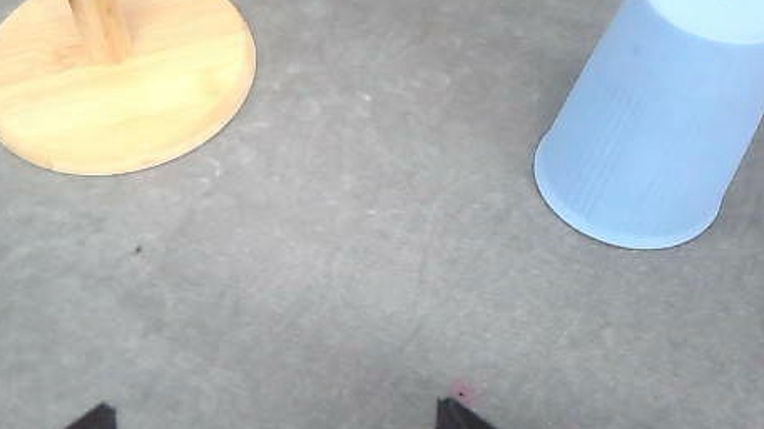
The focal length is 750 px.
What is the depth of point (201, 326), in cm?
33.0
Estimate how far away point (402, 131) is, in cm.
38.4
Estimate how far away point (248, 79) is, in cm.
40.3
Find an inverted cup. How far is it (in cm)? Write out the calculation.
Pixel: (661, 99)
Edge pixels: (596, 47), (753, 139)
Apparent size = √((753 - 596)² + (139 - 47)²) = 182 px
True size ≈ 7.0 cm
Distance from the camera = focal length · true size / apparent size = 750 · 7.0 / 182 = 28.8 cm
